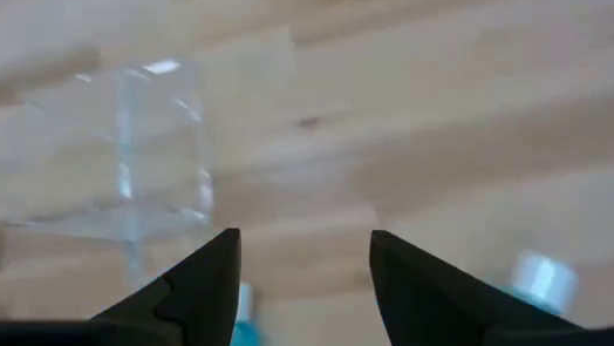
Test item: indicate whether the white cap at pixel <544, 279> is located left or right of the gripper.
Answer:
right
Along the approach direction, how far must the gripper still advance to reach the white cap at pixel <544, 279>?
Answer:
2.0 inches
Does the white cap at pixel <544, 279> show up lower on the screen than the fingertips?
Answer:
yes
